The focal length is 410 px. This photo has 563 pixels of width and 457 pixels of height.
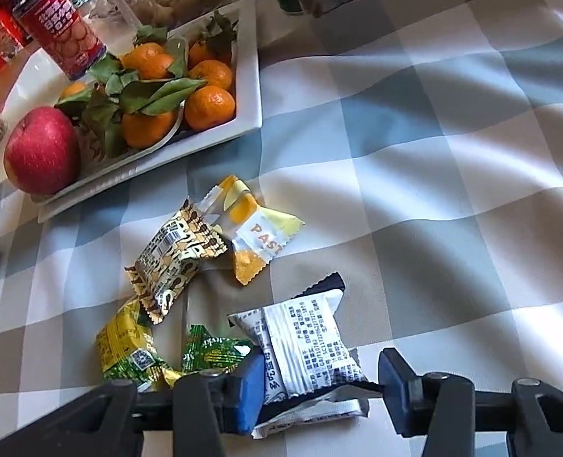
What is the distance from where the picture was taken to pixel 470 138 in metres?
0.235

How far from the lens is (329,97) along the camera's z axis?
0.300m

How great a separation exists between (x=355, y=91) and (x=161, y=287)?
19.3cm

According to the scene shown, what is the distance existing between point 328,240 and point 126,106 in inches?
6.97

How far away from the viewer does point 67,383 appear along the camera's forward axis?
0.879 ft

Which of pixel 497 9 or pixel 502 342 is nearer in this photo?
pixel 502 342

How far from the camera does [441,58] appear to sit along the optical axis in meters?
0.264

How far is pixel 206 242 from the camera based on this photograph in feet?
0.818

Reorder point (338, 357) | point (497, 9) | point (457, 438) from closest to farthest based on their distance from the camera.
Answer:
point (457, 438)
point (338, 357)
point (497, 9)

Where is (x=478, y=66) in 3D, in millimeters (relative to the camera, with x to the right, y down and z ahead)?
(132, -115, 245)

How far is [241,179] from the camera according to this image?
0.286 meters

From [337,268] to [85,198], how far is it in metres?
0.233

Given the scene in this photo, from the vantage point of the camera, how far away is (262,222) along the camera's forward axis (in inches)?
9.82

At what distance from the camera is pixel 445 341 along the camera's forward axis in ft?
0.613

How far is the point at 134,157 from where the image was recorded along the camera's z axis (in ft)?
1.021

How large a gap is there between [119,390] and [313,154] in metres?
0.218

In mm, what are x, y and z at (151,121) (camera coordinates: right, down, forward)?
(-99, -81, 295)

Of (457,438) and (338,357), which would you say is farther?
(338,357)

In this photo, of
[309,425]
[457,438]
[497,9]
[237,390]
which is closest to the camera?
[457,438]

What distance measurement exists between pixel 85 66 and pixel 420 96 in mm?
493

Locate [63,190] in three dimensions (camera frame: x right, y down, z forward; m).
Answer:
(-0.195, -0.036, 0.332)

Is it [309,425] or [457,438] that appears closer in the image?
[457,438]

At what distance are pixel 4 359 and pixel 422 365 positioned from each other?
361mm
